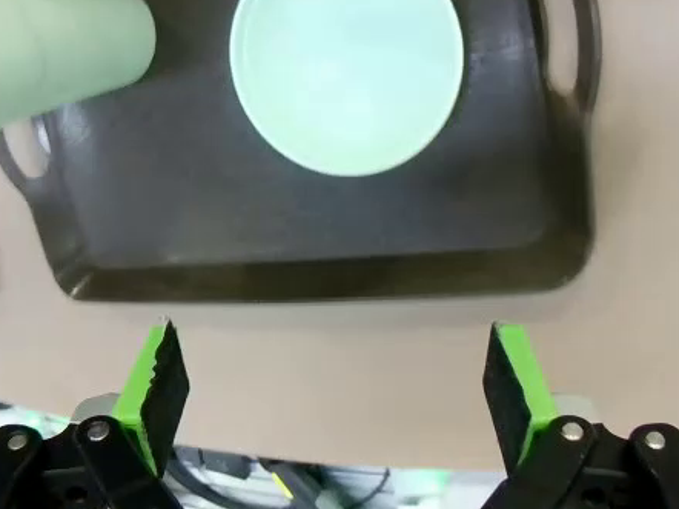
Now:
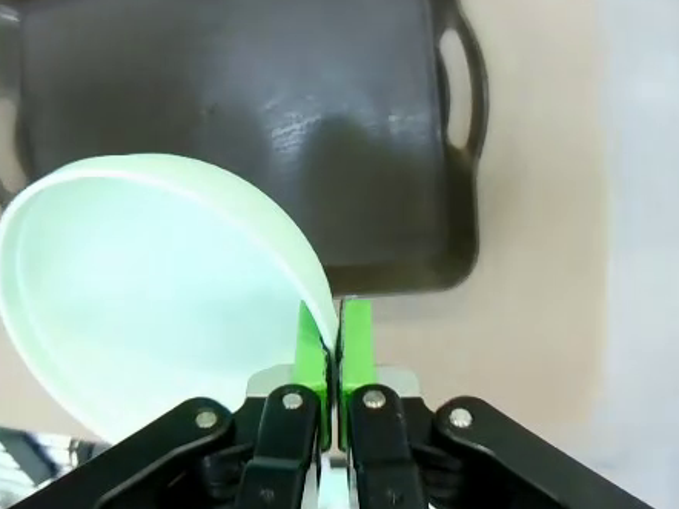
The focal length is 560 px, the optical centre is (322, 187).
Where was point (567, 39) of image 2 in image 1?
out of view
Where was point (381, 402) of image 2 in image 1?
on the gripper
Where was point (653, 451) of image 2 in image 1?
out of view
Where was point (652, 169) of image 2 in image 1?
out of view
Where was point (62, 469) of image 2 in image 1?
hidden
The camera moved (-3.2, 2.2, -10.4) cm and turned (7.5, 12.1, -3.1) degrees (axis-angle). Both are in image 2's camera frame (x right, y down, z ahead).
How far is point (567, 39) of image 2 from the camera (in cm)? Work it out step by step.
Match in image 1: out of view, so can't triangulate
Depth ≈ 38.5 cm
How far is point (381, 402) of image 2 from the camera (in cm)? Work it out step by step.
Match in image 1: it moves with the camera, so can't triangulate
Depth ≈ 10.5 cm
